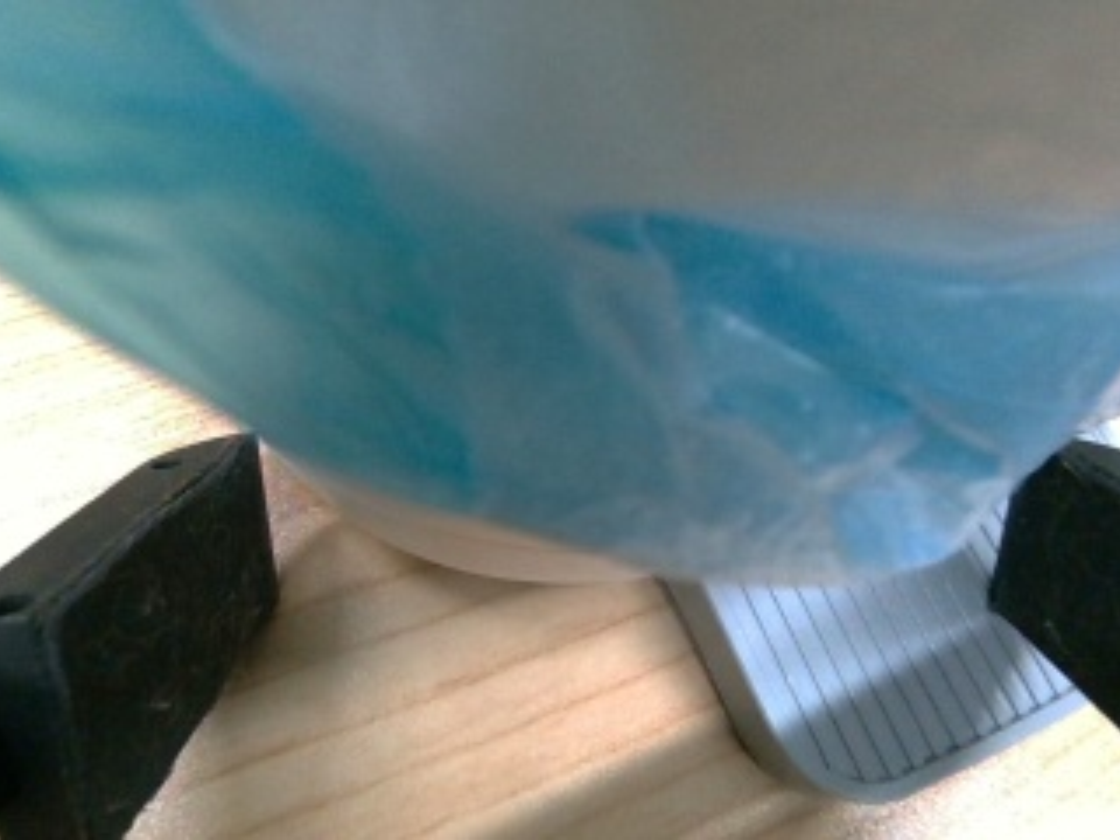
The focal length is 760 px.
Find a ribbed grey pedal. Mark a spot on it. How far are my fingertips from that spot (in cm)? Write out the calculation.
Where the fingertips would meet: at (618, 471), depth ≈ 11.4 cm
Ribbed grey pedal: at (880, 698), depth ≈ 9.4 cm
Ahead = object depth - fingertip depth = 9.4 - 11.4 = -2.0 cm
Right of the fingertips ≈ 3.1 cm
Down from the fingertips ≈ 2.7 cm
Straight-line distance = √(ahead² + right² + down²) = √((-2.0)² + 3.1² + 2.7²) = 4.6 cm
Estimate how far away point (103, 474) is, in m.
0.103
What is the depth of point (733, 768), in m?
0.093
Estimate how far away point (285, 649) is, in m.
0.095
